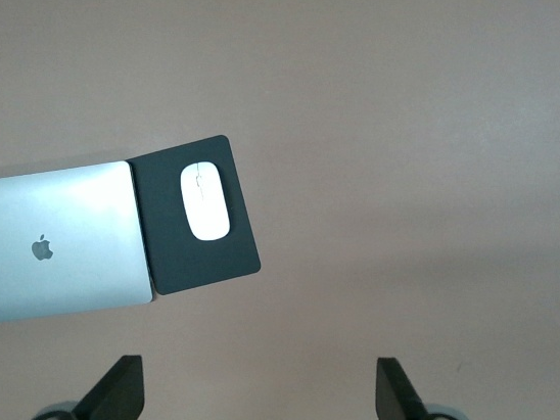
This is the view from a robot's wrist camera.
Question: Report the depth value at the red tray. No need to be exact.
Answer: no red tray in view

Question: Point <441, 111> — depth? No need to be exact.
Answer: 574 mm

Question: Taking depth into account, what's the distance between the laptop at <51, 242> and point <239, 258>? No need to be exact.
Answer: 278 mm

